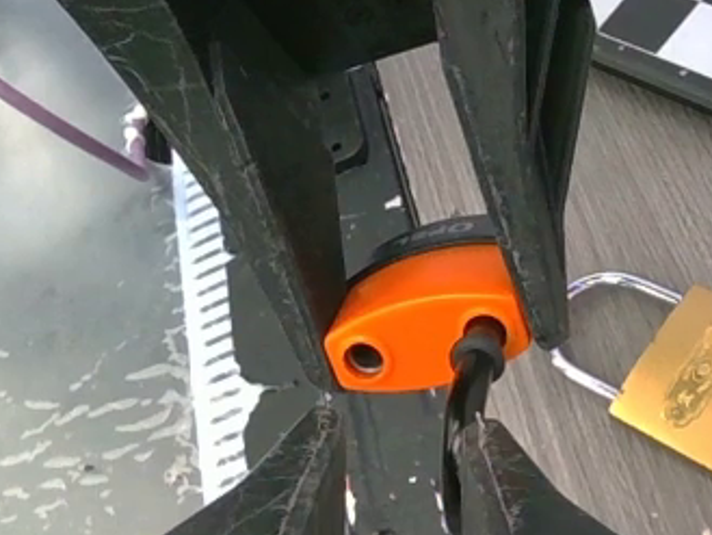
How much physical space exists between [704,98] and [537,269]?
276mm

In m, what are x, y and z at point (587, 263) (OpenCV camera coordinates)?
(0.104, -0.002, 0.412)

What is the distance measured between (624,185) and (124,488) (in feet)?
0.905

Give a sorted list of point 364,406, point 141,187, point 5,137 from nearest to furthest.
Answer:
point 364,406, point 141,187, point 5,137

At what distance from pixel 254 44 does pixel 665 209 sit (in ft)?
0.872

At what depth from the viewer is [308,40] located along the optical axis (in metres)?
0.215

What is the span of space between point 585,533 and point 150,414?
400 mm

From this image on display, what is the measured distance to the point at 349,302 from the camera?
20.1 cm

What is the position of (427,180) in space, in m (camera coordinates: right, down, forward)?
(0.037, -0.043, 0.475)

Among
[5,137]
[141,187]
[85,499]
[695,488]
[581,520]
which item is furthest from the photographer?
[5,137]

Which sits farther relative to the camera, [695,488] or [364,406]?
[364,406]

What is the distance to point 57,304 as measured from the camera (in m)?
0.536

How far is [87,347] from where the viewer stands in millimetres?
509

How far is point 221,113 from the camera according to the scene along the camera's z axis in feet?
0.584

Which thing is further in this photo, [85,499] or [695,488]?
[85,499]

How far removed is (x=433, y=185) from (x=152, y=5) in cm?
31.4

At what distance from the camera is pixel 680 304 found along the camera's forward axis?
1.204ft

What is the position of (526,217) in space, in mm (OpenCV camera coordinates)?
(32, -9, 171)

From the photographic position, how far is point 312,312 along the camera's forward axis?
19.0cm

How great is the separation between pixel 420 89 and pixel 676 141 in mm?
145

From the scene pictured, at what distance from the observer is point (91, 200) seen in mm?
571

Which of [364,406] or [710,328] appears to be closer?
[710,328]

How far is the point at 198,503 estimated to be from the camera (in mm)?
429
